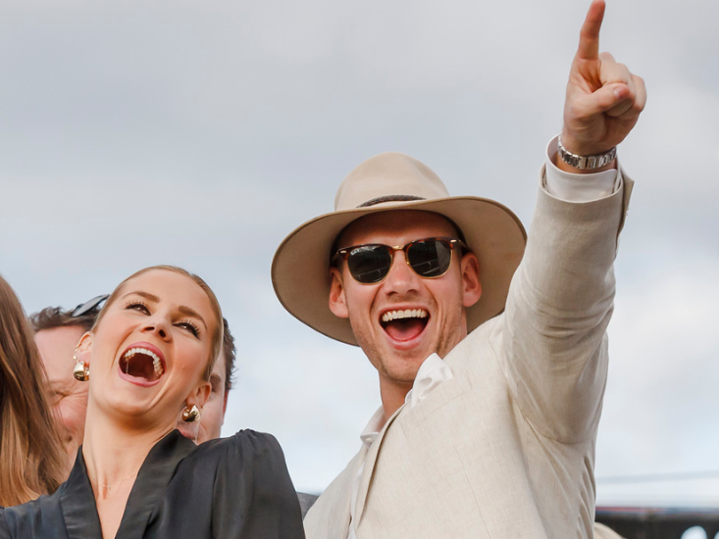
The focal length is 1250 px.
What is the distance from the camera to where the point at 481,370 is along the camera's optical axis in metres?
2.83

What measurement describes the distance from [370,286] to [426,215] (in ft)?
1.01

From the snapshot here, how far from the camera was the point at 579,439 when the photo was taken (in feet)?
9.06

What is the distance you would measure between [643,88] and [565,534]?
1.01 metres

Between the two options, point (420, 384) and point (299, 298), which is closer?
point (420, 384)

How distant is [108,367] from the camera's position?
2805 millimetres

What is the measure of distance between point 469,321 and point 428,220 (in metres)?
0.63

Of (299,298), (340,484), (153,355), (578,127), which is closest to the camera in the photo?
(578,127)

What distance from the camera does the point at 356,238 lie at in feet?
12.7

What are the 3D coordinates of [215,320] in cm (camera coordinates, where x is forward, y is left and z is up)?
(303, 35, -13)

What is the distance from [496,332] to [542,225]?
0.47 meters

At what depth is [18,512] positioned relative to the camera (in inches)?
105

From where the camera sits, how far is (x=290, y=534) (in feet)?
8.48

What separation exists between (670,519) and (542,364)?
3.89m

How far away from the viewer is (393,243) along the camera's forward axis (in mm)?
3757

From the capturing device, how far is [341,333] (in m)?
4.38

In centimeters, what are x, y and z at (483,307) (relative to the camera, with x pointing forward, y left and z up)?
(422, -40, -12)

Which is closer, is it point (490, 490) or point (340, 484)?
point (490, 490)

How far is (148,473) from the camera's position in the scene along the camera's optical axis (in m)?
2.65

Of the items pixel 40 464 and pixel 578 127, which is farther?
pixel 40 464

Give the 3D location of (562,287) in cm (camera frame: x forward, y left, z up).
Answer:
(245, -38, -3)

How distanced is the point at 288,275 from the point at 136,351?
4.61ft

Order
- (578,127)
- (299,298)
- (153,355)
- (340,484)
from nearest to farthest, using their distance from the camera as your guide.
(578,127) < (153,355) < (340,484) < (299,298)
